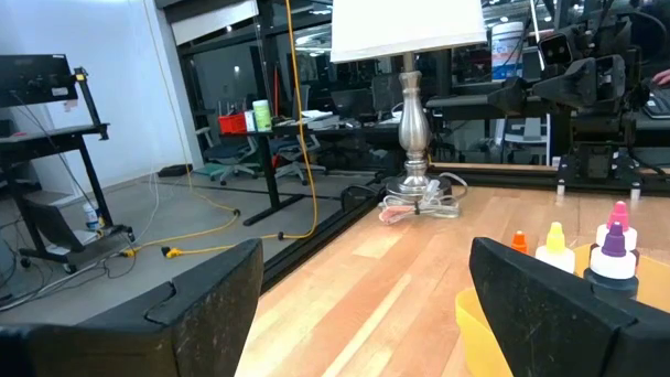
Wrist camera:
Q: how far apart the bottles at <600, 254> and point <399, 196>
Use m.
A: around 0.382 m
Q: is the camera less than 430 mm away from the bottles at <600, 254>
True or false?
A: true
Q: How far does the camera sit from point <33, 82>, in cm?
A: around 208.0 cm
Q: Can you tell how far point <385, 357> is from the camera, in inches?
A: around 13.1 in
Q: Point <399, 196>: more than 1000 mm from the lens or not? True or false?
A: false
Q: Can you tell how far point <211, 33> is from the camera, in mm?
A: around 3581 mm
